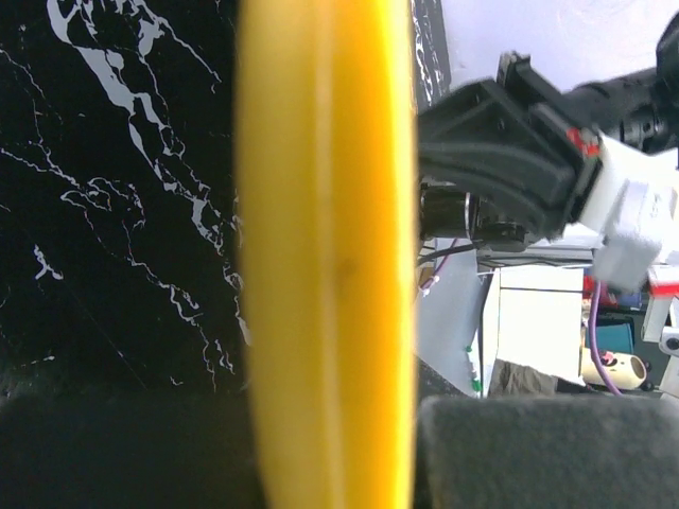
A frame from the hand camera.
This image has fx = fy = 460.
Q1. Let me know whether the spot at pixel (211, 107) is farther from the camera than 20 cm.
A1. Yes.

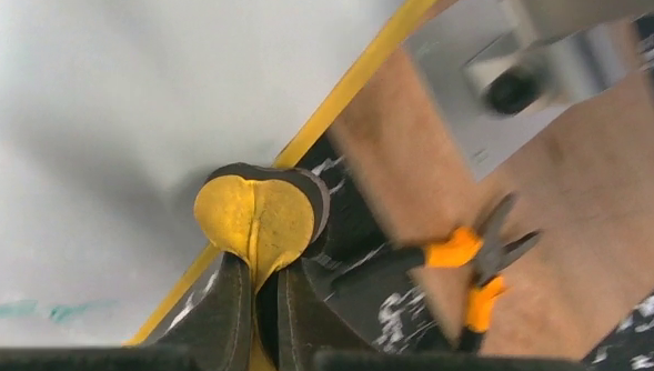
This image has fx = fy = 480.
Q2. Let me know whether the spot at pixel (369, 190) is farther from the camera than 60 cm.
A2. No.

